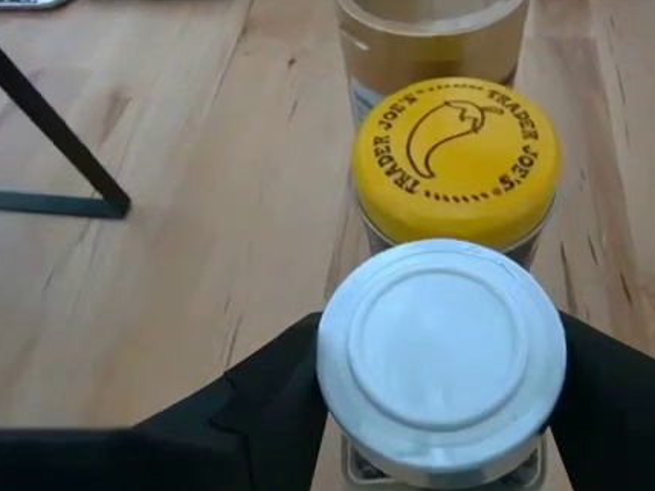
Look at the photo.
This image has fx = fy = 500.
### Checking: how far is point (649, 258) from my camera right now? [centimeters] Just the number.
20.3

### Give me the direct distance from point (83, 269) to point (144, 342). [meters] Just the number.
0.056

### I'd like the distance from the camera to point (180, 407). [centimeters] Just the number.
6.8

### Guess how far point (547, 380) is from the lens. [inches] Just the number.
3.1

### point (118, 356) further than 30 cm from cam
No

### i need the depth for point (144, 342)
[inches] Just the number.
8.8

